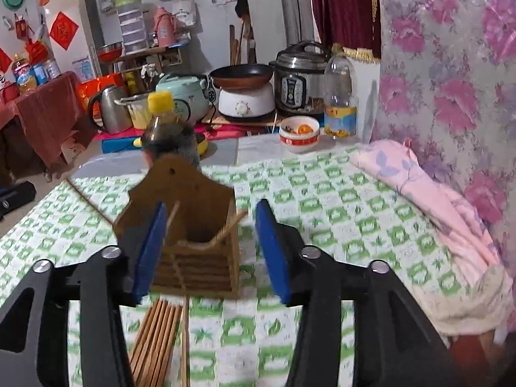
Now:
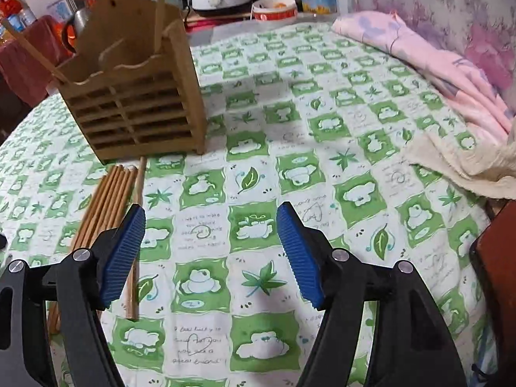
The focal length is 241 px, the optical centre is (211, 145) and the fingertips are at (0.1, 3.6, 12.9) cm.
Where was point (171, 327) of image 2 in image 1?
out of view
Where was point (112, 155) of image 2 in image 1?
[157, 289]
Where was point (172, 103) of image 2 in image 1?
[221, 273]
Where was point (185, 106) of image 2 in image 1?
[231, 274]
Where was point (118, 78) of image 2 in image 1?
[180, 250]
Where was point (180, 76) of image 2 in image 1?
[232, 256]
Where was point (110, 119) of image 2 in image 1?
[164, 271]
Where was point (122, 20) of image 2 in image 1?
[178, 187]
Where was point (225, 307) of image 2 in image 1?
out of view
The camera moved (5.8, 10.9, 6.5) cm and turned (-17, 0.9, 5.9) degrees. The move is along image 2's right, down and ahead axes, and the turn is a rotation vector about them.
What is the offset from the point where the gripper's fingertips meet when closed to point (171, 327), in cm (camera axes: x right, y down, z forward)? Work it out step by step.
Match in image 1: out of view, so can't triangulate
Depth ≈ 13.2 cm
Right of the camera ≈ -2.9 cm
Down from the camera ≈ 12.8 cm
From the fingertips = (right, down, depth) − fingertips = (-2.9, 12.8, 13.2) − (0.1, 3.6, 12.9) = (-3.0, 9.2, 0.3) cm
If I closed now, would that point be between the fingertips? no
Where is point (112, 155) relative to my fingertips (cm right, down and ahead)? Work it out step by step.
Match in image 1: (157, 289)
Lens distortion: significant, but it mostly cancels in the depth
Without the rotation = (157, 289) rotated by (17, -0.9, -5.9) degrees = (170, 209)
Parallax in x = 170 − 112 = 58 px
Pixels from centre = 170 − 211 = -41 px
Depth = (focal length × move right − pixels from centre × move ahead) / parallax = (241 × 5.8 − (-41) × 6.5) / 58 = (1397.8 − (-266.5)) / 58 = 1664.3 / 58 = 28.7 cm
Right of the camera ≈ -12.6 cm
Down from the camera ≈ 1.2 cm
From the fingertips = (right, down, depth) − fingertips = (-12.6, 1.2, 28.7) − (0.1, 3.6, 12.9) = (-12.7, -2.4, 15.8) cm
If I closed now, would that point be between the fingertips? no
